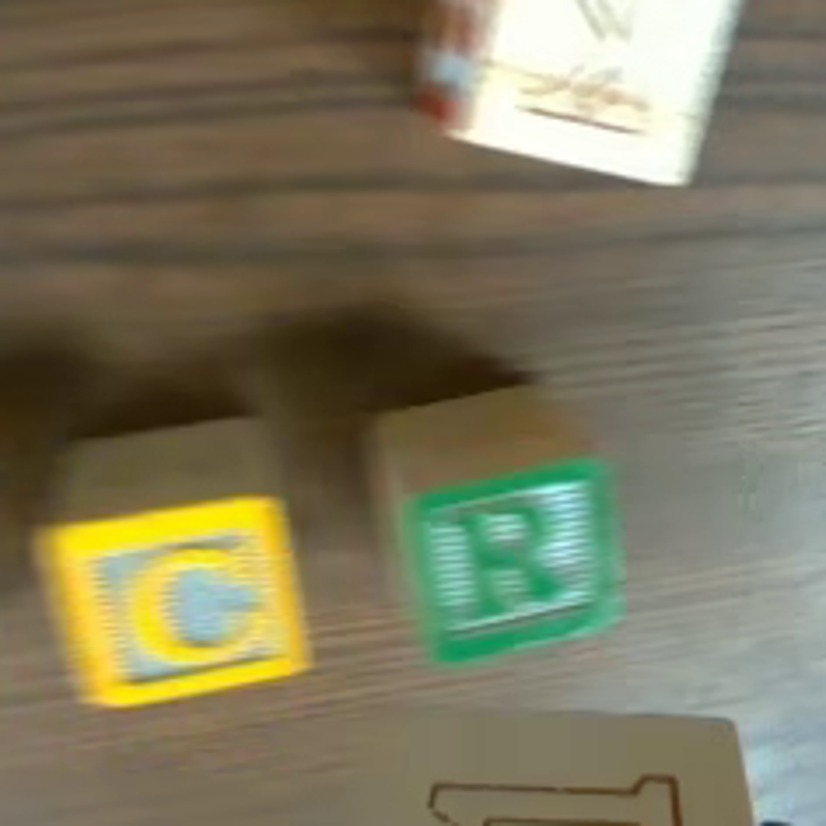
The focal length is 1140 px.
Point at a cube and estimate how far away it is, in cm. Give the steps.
Position in the image: (169, 561)
Endpoints: (145, 435), (191, 694)
Apparent size = √((191 − 145)² + (694 − 435)²) = 263 px
Actual size ≈ 3.9 cm
Depth = focal length × actual size ÷ apparent size = 1140 × 3.9 ÷ 263 = 16.9 cm
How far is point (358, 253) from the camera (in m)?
0.17
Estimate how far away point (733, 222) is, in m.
0.18
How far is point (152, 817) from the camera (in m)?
0.21
